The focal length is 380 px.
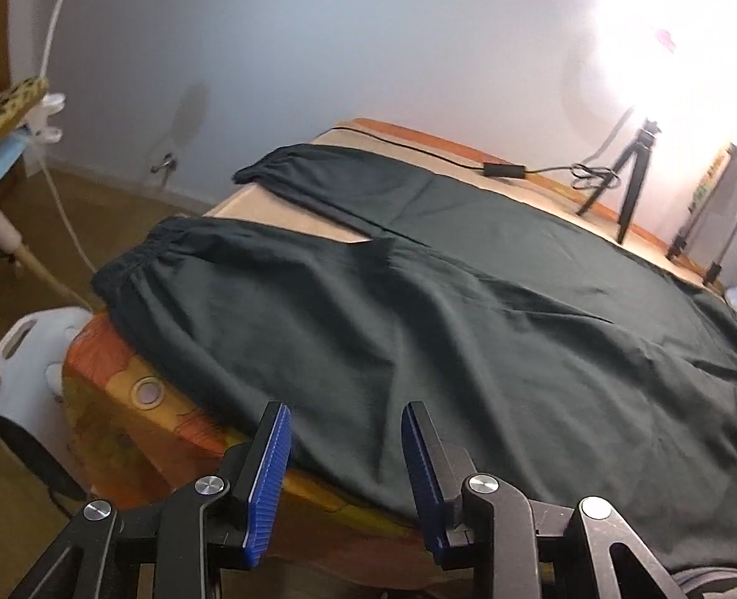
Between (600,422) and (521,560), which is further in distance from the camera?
(600,422)

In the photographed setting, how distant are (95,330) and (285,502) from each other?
0.17m

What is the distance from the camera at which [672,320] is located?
1.182 feet

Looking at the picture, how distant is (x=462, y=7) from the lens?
0.48 meters

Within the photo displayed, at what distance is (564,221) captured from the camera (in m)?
0.46

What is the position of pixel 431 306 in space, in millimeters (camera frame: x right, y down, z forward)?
(43, 5, 265)

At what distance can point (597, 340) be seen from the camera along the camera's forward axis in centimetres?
27.8

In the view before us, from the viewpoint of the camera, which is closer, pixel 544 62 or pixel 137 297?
pixel 137 297

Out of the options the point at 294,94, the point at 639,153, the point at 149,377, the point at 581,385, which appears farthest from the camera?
the point at 294,94

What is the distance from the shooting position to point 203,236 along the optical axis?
0.28 metres

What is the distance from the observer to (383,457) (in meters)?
0.19

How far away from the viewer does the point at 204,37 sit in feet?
2.02

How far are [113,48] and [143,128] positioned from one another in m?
0.25

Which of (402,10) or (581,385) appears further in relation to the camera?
(402,10)

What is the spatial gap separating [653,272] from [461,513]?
54.2 cm

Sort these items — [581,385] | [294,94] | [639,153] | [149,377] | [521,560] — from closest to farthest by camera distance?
[521,560] < [149,377] < [581,385] < [639,153] < [294,94]

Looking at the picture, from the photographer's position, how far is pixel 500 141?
60.4cm

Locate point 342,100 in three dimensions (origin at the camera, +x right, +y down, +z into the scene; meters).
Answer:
(-0.044, -0.370, 0.647)

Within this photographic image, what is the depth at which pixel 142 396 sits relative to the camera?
0.19 meters

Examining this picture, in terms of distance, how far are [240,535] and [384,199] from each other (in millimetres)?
366

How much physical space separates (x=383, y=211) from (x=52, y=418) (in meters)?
0.42

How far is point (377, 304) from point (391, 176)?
9.04 inches

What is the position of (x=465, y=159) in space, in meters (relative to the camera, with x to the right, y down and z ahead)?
(0.151, -0.217, 0.561)
